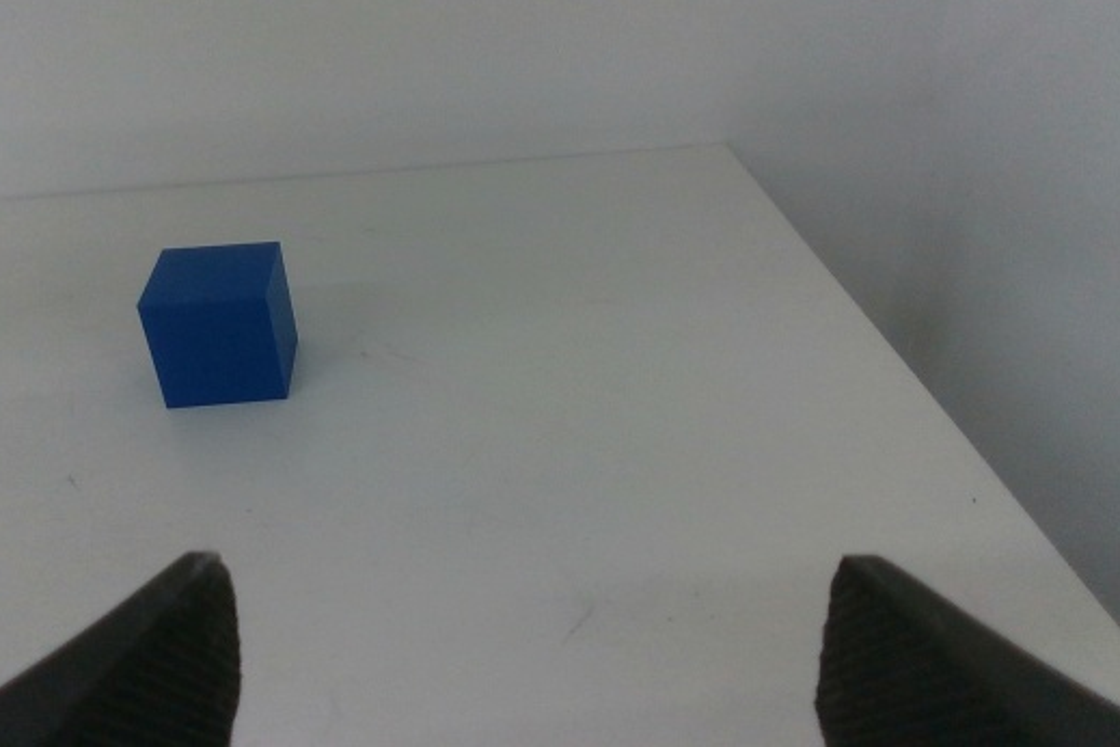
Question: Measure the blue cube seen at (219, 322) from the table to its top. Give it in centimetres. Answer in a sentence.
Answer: Its top is 5.1 cm up.

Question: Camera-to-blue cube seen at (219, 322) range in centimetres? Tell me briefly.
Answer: Maybe 39.1 cm.

